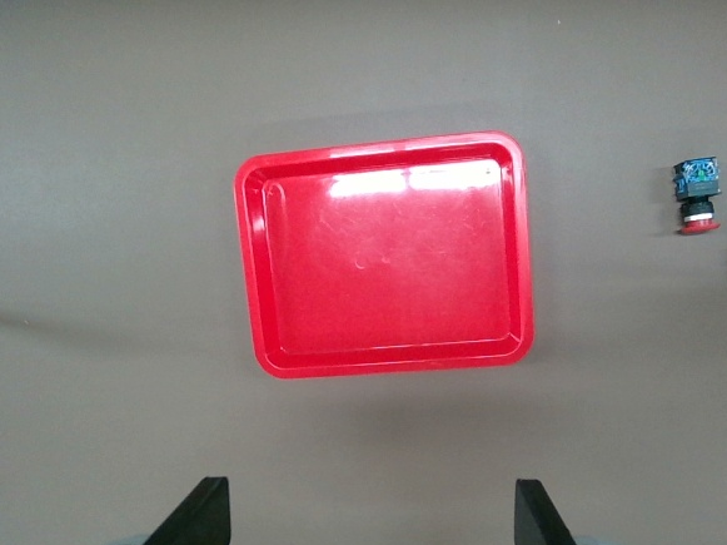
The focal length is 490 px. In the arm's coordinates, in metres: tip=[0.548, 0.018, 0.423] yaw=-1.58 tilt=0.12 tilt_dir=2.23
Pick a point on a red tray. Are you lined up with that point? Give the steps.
Red tray: at (388, 363)
Spot straight below the gripper: (429, 299)
Gap right in the picture ≈ -0.048 m
Gap up in the picture ≈ -0.073 m
Picture right, in the arm's axes = (cos(yaw), sin(yaw)) = (cos(-1.58), sin(-1.58)) = (-0.009, -1.000)
Picture up, in the arm's axes = (-sin(yaw), cos(yaw)) = (1.000, -0.009)
Move = gap right × picture right + gap up × picture up = -0.048 × (-0.009, -1.000) + (-0.073) × (1.000, -0.009) = (-0.073, 0.049) m
New position = tip + move = (0.548, 0.018) + (-0.073, 0.049) = (0.475, 0.067) m
Distance to move = √((-0.073)² + 0.049²) = 0.088 m
Lined up (within 0.02 m)? 0.088 ≥ 0.02, so no
